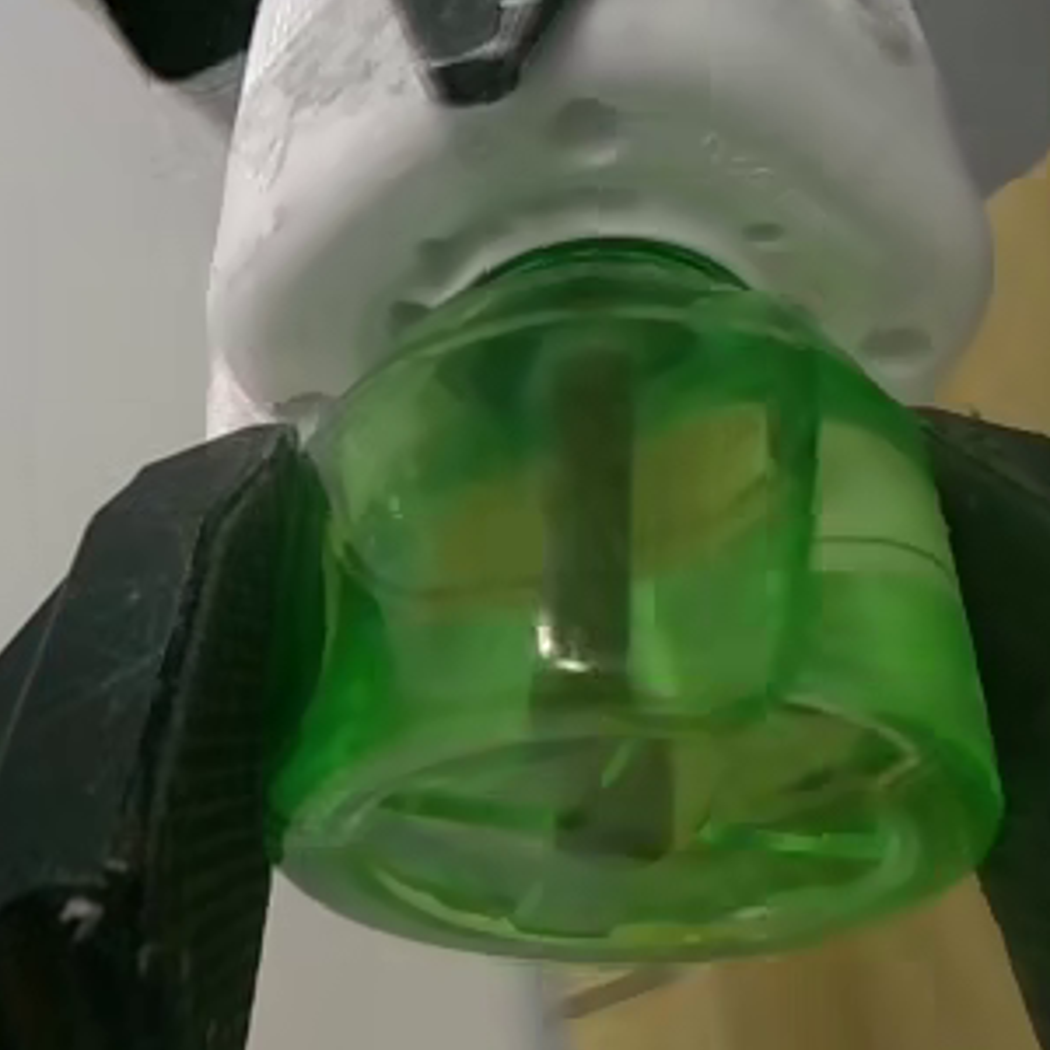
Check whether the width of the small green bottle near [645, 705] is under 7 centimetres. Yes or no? Yes
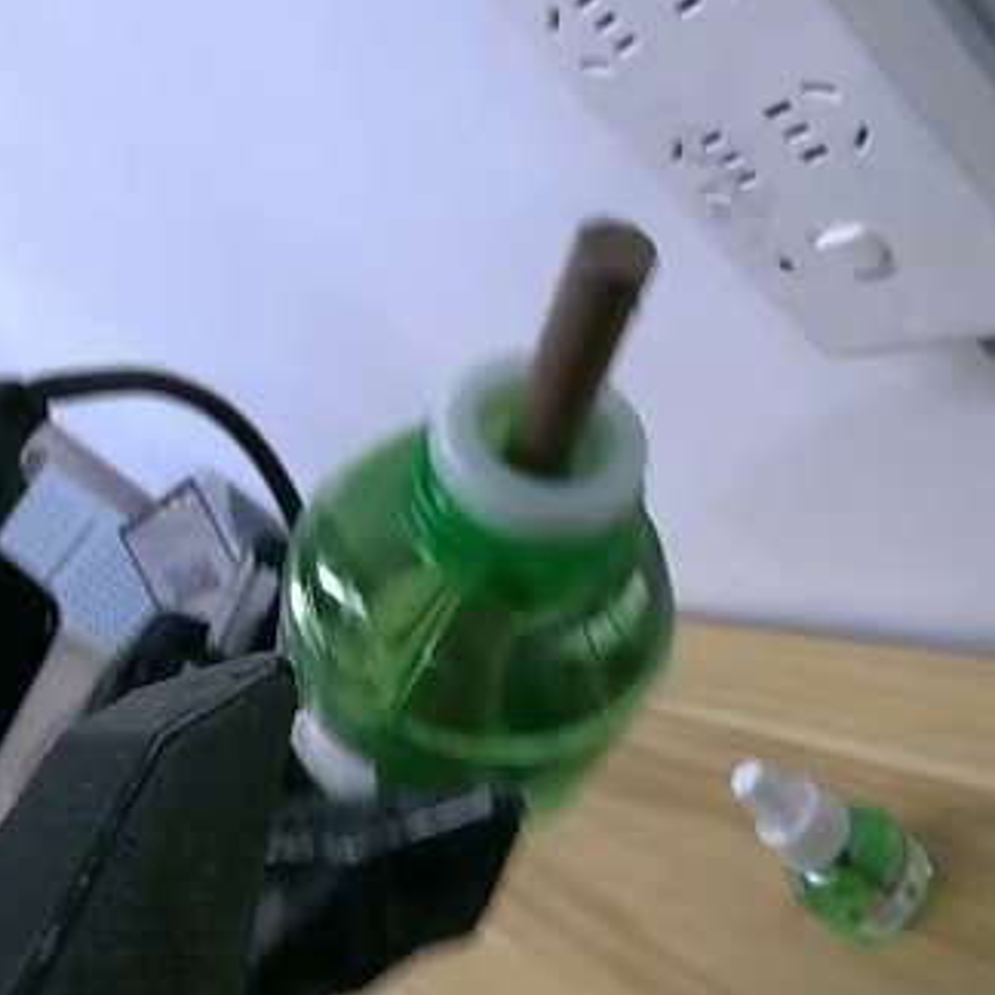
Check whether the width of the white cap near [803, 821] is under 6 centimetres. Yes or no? Yes
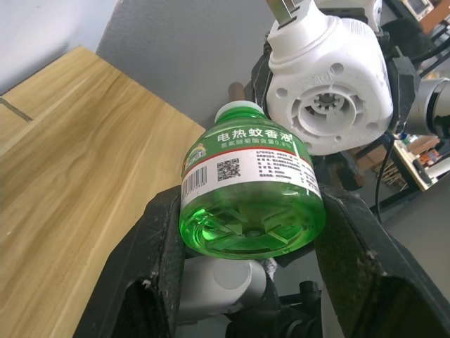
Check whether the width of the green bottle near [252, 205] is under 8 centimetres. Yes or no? Yes
